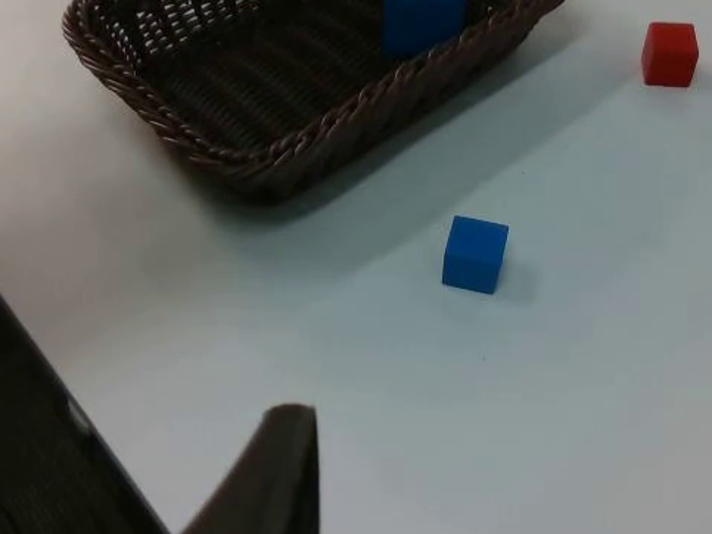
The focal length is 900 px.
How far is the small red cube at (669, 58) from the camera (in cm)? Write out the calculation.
True size ≈ 3.9 cm
Edge pixels: (668, 86), (672, 24)
Apparent size = √((672 − 668)² + (86 − 24)²) = 62 px
Depth = focal length × true size / apparent size = 900 × 3.9 / 62 = 56.6 cm
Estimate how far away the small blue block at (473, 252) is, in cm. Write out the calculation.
True size ≈ 3.7 cm
Edge pixels: (466, 287), (481, 220)
Apparent size = √((481 − 466)² + (287 − 220)²) = 69 px
Depth = focal length × true size / apparent size = 900 × 3.7 / 69 = 48.3 cm
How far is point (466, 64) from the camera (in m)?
0.543
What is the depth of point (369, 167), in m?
0.539
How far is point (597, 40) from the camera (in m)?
0.619
